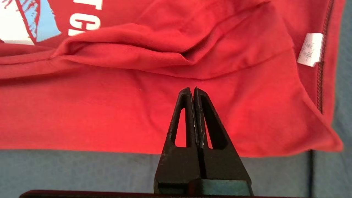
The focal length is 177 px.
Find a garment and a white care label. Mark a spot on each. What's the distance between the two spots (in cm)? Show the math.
Garment: pixel (137, 115), depth: about 15.3 cm
White care label: pixel (309, 49), depth: about 15.5 cm
Offset in the image plane: about 16.2 cm
Depth offset = 15.5 - 15.3 = 0.2 cm
Total distance = sqrt(offset in the image plane^2 + depth offset^2) = sqrt(16.2^2 + 0.2^2) = 16.2 cm
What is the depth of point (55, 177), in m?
0.166
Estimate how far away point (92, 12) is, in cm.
15.2
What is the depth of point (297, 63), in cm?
15.9
